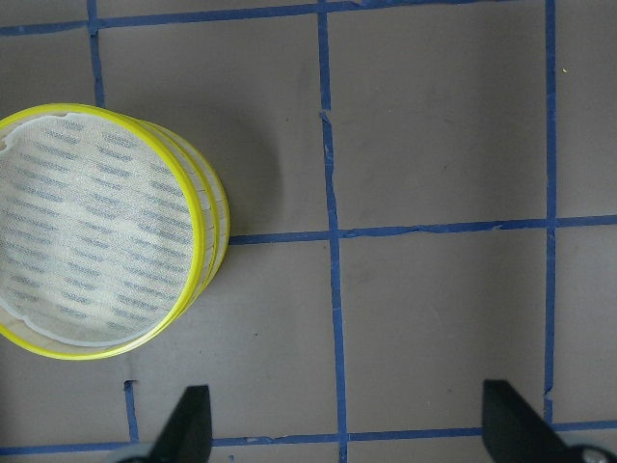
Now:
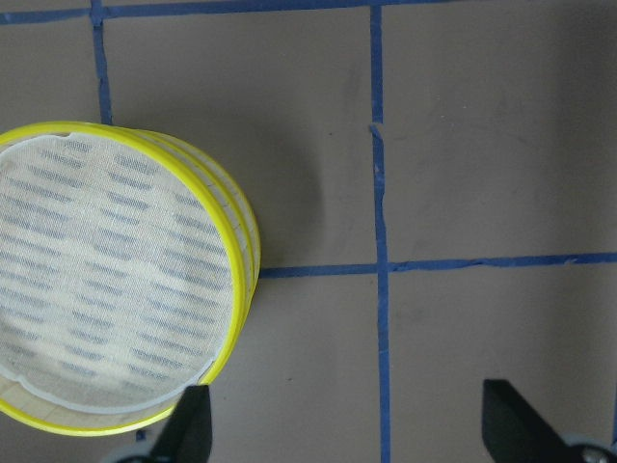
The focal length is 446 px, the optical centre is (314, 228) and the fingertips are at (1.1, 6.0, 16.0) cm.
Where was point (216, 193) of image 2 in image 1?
[183, 162]
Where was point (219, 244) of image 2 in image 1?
[186, 204]
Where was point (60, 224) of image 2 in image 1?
[58, 189]
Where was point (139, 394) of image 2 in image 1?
[121, 332]
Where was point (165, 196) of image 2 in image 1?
[142, 165]
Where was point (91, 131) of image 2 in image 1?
[83, 111]
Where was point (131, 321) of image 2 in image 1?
[116, 271]
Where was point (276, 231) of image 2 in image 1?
[243, 204]
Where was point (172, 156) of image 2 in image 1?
[148, 132]
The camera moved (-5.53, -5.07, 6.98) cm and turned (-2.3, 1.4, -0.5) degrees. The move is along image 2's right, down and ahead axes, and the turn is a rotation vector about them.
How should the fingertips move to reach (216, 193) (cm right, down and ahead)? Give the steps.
Same point in image 1: (183, 162)
Lens distortion: small
With the camera's turn undone = (183, 162) rotated by (2.3, -1.4, 0.5) degrees = (171, 142)
Parallax in y = 142 − 193 = -51 px
Pixels from centre = 142 − 228 = -86 px
Depth = (focal length × move down − pixels from centre × move ahead) ÷ parallax = (446 × (-5.07) − (-86) × 6.98) ÷ (-51) = (-2261.22 − (-600.28)) ÷ (-51) = -1660.94 ÷ (-51) = 32.6 cm
Right of the camera = (x − centre x) × depth ÷ focal length = (216 − 314) × 32.6 ÷ 446 = -7.2 cm
Down from the camera = (y − centre y) × depth ÷ focal length = (193 − 228) × 32.6 ÷ 446 = -2.6 cm
Offset = (right, down, depth) − fingertips = (-7.2, -2.6, 32.6) − (1.1, 6.0, 16.0) = (-8.3, -8.6, 16.6) cm
Would the fingertips close on that exact spot? no
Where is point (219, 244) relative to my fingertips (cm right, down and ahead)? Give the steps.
Same point in image 1: (186, 204)
Lens distortion: small
With the camera's turn undone = (186, 204) rotated by (2.3, -1.4, 0.5) degrees = (174, 185)
Parallax in y = 185 − 244 = -59 px
Pixels from centre = 185 − 228 = -43 px
Depth = (focal length × move down − pixels from centre × move ahead) ÷ parallax = (446 × (-5.07) − (-43) × 6.98) ÷ (-59) = (-2261.22 − (-300.14)) ÷ (-59) = -1961.08 ÷ (-59) = 33.2 cm
Right of the camera = (x − centre x) × depth ÷ focal length = (219 − 314) × 33.2 ÷ 446 = -7.1 cm
Down from the camera = (y − centre y) × depth ÷ focal length = (244 − 228) × 33.2 ÷ 446 = 1.2 cm
Offset = (right, down, depth) − fingertips = (-7.1, 1.2, 33.2) − (1.1, 6.0, 16.0) = (-8.2, -4.8, 17.2) cm
Would the fingertips close on that exact spot? no
